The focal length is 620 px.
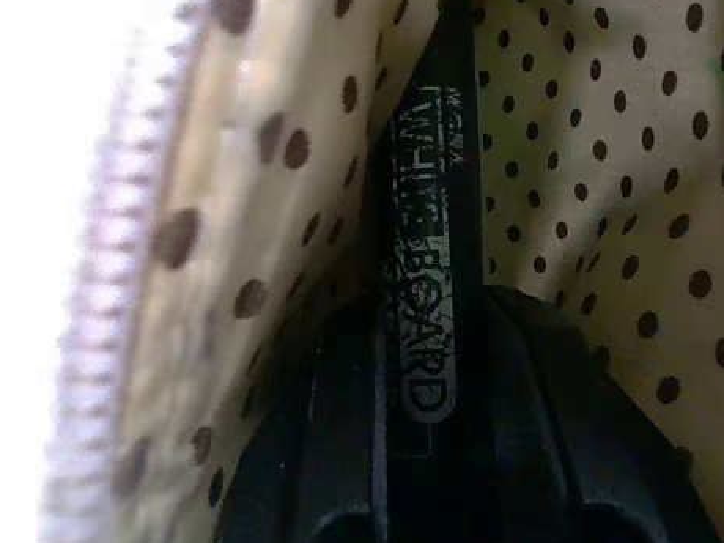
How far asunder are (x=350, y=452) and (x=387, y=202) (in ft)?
0.139

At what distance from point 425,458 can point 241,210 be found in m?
0.049

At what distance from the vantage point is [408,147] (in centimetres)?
9.4

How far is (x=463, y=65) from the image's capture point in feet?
0.305

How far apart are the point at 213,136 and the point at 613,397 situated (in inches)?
1.98

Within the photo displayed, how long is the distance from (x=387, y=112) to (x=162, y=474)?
5.8 centimetres

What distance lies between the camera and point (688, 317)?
0.081 metres

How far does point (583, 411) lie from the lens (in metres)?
0.066

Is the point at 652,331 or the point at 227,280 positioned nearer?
the point at 227,280

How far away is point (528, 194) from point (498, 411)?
2.04 inches

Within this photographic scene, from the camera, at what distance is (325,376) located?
0.234ft

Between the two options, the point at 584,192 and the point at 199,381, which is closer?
the point at 199,381

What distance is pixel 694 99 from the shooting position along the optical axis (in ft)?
0.282

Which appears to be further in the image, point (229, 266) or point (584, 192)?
point (584, 192)

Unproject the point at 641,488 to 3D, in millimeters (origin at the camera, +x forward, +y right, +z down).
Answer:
(59, 27, 21)

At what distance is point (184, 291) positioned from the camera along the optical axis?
61mm

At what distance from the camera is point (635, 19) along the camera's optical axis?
9.4 centimetres

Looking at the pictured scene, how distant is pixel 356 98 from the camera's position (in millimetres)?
72

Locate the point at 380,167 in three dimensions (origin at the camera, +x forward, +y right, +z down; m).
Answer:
(0.094, 0.003, -0.016)

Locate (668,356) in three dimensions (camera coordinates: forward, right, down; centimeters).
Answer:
(8.2, 4.2, 1.2)

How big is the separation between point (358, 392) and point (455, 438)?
0.090 feet
